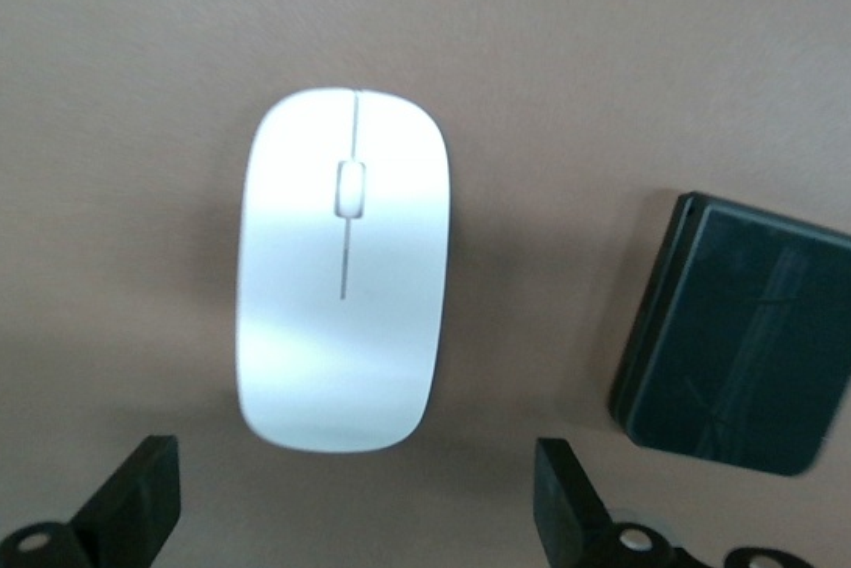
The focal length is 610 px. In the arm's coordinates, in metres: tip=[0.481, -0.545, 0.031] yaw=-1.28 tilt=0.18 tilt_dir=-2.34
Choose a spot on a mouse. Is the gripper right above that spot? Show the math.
Mouse: at (345, 223)
Spot straight below the gripper: (356, 418)
Gap right in the image: about -0.001 m
Gap up in the image: about 0.060 m
Image right, in the arm's axes = (cos(yaw), sin(yaw)) = (cos(-1.28), sin(-1.28)) = (0.287, -0.958)
Image up, in the arm's axes = (-sin(yaw), cos(yaw)) = (0.958, 0.287)
Move = gap right * image right + gap up * image up = -0.001 * (0.287, -0.958) + 0.060 * (0.958, 0.287) = (0.057, 0.018) m
Goal = tip + move = (0.481, -0.545) + (0.057, 0.018) = (0.538, -0.527) m
Length of the move = sqrt(0.057^2 + 0.018^2) = 0.060 m
Lined up (within 0.02 m)? 0.060 >= 0.02, so no
